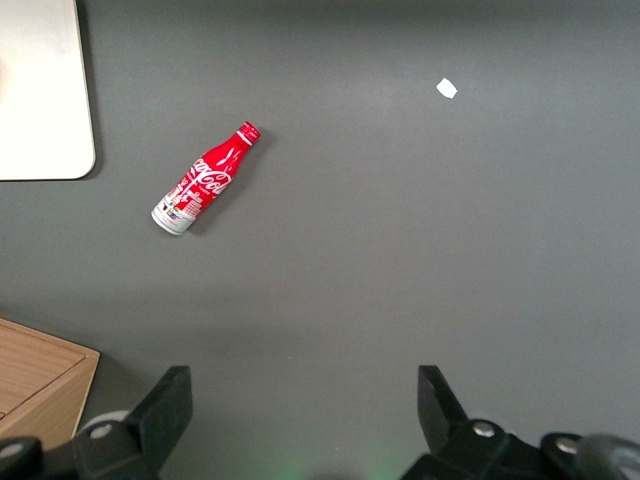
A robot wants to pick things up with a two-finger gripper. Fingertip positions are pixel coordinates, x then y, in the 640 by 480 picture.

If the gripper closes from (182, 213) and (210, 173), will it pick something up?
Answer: No

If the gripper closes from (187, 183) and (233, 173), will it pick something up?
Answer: No

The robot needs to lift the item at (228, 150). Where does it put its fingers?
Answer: [[192, 160], [228, 195]]

